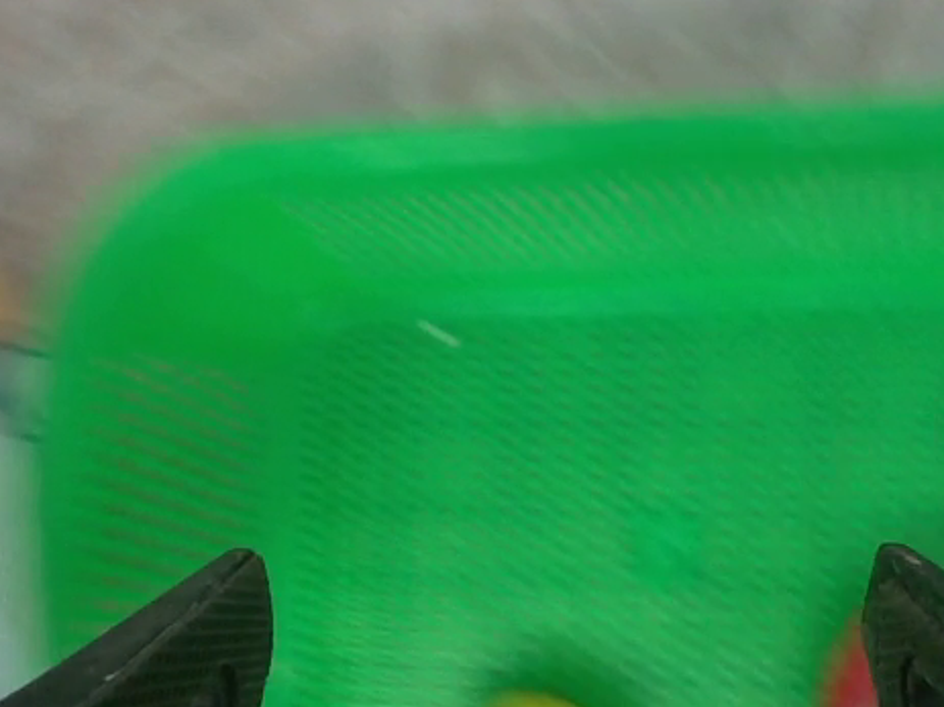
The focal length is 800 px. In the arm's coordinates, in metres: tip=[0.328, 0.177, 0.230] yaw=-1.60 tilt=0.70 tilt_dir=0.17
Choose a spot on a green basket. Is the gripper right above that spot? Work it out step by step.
Green basket: pixel (604, 422)
Spot straight below the gripper: (656, 518)
Error right in the picture ≈ -0.019 m
Error up in the picture ≈ 0.035 m
Picture right, in the arm's axes = (cos(yaw), sin(yaw)) = (cos(-1.60), sin(-1.60)) = (-0.029, -1.000)
Picture up, in the arm's axes = (-sin(yaw), cos(yaw)) = (1.000, -0.029)
Move = error right · picture right + error up · picture up = -0.019 · (-0.029, -1.000) + 0.035 · (1.000, -0.029) = (0.036, 0.018) m
New position = tip + move = (0.328, 0.177) + (0.036, 0.018) = (0.364, 0.195) m
Length of the move = √(0.036² + 0.018²) = 0.040 m
Lined up (within 0.02 m)? 0.040 ≥ 0.02, so no
